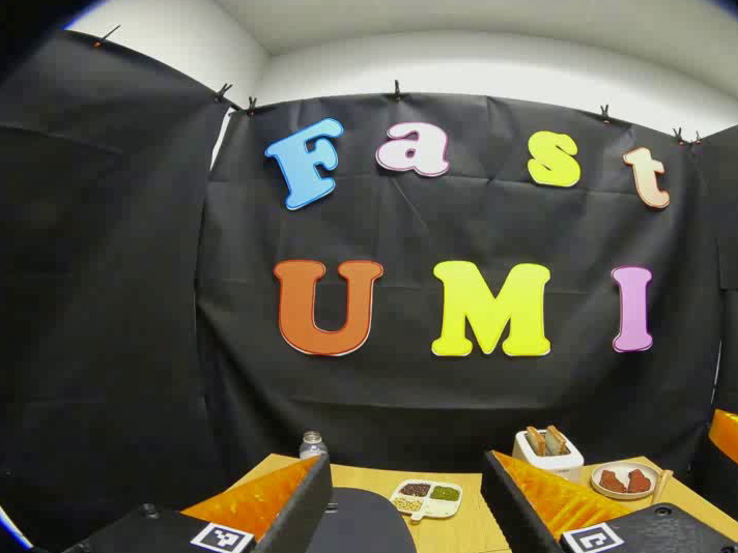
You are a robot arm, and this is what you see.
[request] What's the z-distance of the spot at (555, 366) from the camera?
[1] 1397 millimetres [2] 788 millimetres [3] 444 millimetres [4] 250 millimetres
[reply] [2] 788 millimetres
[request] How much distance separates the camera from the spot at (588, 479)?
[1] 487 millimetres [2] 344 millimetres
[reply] [1] 487 millimetres
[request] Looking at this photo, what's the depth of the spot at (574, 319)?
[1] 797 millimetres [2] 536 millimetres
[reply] [1] 797 millimetres
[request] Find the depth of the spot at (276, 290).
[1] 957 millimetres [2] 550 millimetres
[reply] [1] 957 millimetres
